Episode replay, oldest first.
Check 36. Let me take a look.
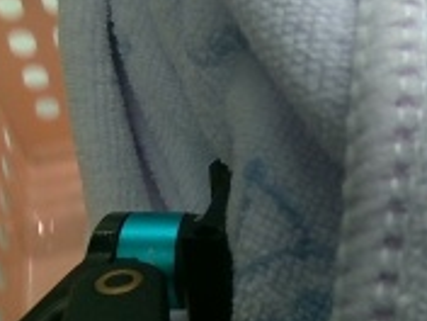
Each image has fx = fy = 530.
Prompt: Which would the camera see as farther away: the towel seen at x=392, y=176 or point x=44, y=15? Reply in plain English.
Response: Point x=44, y=15 is deeper.

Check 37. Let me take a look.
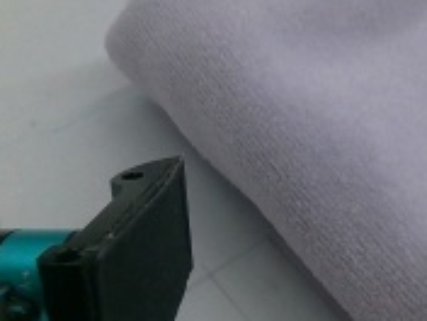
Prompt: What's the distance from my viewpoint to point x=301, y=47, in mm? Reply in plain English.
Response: Depth: 136 mm.

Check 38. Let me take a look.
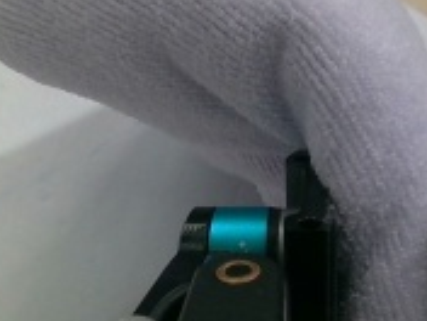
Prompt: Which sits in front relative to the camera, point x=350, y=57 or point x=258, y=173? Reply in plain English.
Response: Point x=350, y=57 is closest.

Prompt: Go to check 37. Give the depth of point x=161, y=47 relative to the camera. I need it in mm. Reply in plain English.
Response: Roughly 135 mm from the viewpoint.

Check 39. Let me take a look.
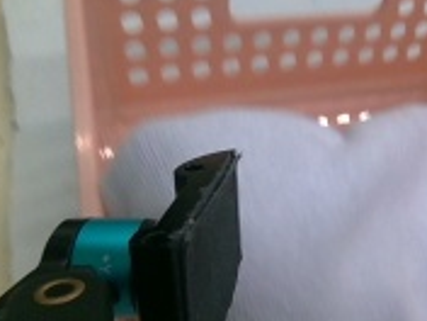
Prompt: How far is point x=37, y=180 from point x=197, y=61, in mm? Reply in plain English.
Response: roughly 94 mm

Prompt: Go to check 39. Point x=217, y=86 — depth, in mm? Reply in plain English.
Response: 274 mm or so.

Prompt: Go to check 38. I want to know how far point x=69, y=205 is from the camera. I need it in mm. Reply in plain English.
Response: 172 mm or so.

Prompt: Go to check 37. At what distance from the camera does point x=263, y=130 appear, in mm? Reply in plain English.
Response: Roughly 121 mm from the viewpoint.

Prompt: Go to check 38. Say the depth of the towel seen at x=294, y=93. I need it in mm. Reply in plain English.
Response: Somewhere near 88 mm.

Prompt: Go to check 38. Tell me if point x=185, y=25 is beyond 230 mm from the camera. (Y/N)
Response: N

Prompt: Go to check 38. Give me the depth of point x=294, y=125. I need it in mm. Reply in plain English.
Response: 94 mm, roughly.

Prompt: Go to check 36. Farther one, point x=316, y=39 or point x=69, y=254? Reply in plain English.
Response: Point x=69, y=254 is the farther one.

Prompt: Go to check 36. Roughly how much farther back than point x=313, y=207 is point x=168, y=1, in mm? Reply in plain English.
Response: Point x=168, y=1 is farther by 22 mm.

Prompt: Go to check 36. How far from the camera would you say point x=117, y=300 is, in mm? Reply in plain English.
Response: It's roughly 71 mm from the lens.

